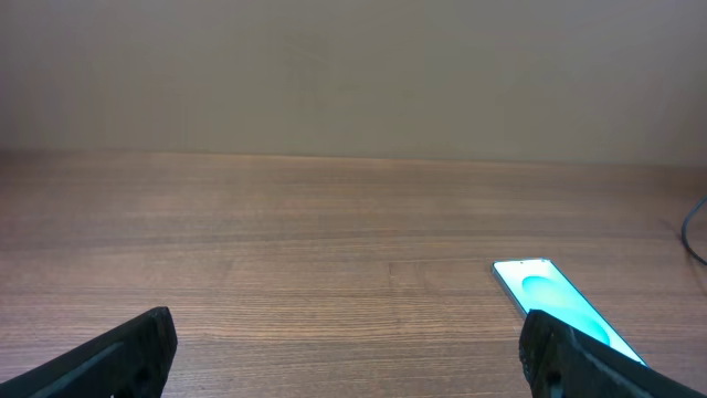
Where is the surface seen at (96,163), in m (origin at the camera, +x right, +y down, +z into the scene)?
(-0.402, -0.059, 0.554)

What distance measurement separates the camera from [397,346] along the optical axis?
11.60 inches

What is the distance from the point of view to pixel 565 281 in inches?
14.28

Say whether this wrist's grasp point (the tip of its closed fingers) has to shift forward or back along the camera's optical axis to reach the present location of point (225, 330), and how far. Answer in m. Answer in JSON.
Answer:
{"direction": "forward", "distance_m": 0.204}

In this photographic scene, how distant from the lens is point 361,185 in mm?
540

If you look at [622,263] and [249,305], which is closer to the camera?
[249,305]

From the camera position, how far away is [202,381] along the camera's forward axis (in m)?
0.258

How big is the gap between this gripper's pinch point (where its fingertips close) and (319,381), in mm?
198

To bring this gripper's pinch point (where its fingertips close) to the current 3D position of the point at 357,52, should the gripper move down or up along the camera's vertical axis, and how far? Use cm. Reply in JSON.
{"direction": "up", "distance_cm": 26.0}

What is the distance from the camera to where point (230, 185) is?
1.704 feet

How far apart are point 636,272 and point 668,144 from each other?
1.401 ft

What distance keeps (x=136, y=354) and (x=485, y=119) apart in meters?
0.628

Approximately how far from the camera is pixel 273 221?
443 mm

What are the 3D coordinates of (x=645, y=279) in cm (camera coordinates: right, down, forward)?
(31.8, 8.6, 38.7)

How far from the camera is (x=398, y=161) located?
24.66 inches

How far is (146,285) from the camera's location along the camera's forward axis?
0.336 metres

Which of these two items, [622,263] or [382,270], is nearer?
[382,270]

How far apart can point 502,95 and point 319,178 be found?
33.4 cm

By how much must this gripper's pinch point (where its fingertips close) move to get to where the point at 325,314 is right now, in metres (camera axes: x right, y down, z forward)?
(-0.025, 0.068, 0.224)

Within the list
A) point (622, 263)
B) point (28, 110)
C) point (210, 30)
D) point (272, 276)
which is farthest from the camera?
point (28, 110)

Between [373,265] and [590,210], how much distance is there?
1.157 ft

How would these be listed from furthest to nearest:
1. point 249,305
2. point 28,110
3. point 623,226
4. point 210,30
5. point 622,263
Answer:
point 28,110 > point 210,30 > point 623,226 > point 622,263 > point 249,305

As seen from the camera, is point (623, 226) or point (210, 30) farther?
point (210, 30)

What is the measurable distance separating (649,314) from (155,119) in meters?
0.694

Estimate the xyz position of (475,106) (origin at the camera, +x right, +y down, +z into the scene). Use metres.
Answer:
(0.204, -0.158, 0.603)

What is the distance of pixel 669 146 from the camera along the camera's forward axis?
0.669m

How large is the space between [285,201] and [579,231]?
38.9cm
